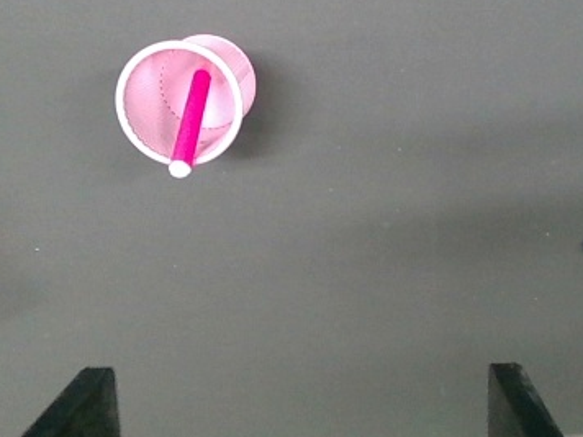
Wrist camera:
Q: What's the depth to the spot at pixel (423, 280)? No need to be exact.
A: 59cm
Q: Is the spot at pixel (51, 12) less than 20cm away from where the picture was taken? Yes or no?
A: no
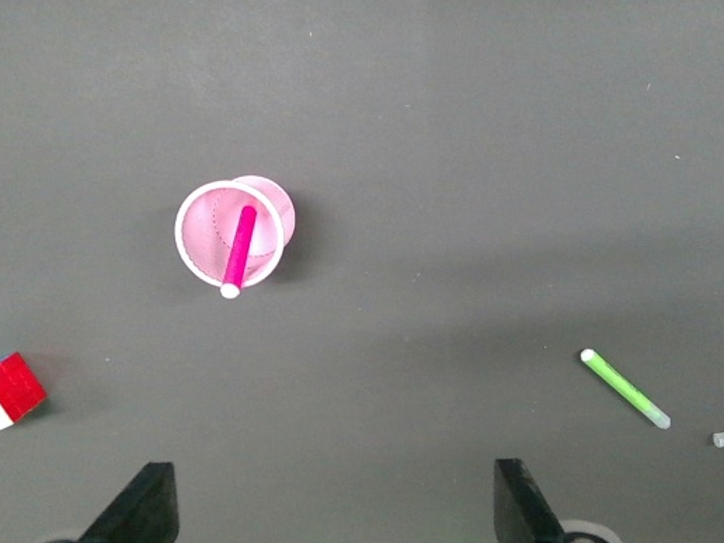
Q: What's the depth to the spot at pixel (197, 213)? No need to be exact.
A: 48cm
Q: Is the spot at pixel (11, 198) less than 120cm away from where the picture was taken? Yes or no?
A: yes
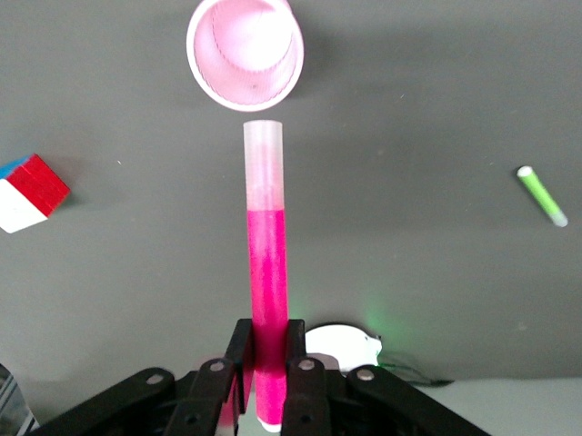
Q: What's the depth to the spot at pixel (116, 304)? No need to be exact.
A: 60cm
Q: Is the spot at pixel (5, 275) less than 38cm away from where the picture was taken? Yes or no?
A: no
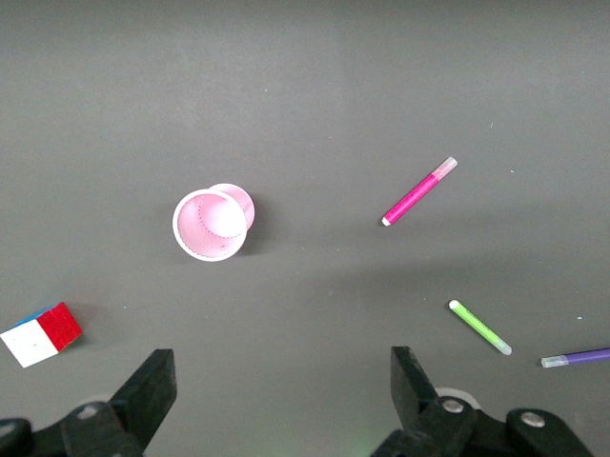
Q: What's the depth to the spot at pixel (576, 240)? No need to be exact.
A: 56cm
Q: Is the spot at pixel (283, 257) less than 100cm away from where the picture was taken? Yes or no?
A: yes
